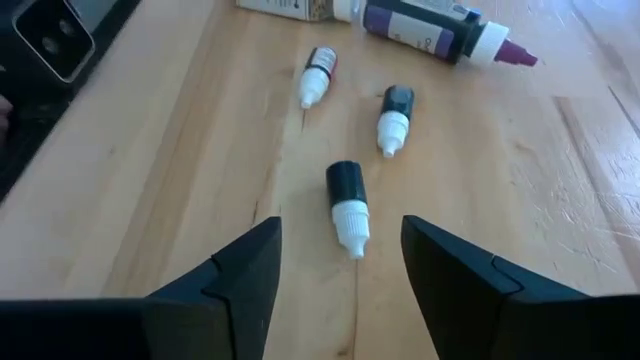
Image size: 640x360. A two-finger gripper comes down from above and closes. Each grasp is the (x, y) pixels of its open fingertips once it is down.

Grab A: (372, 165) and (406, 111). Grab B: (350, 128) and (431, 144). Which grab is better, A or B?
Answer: B

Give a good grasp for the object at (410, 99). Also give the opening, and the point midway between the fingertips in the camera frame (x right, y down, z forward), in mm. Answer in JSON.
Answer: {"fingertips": [[359, 121], [425, 135]], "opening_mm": 40, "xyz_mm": [44, -30, 196]}

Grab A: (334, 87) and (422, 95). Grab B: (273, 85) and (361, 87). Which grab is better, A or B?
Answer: B

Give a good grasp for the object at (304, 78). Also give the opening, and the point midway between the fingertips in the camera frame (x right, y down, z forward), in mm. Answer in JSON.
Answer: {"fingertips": [[287, 78], [346, 91]], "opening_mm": 40, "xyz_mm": [-1, -62, 215]}

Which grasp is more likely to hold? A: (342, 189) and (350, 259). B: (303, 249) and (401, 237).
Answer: B

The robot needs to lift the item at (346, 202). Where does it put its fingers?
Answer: [[306, 213], [385, 212]]

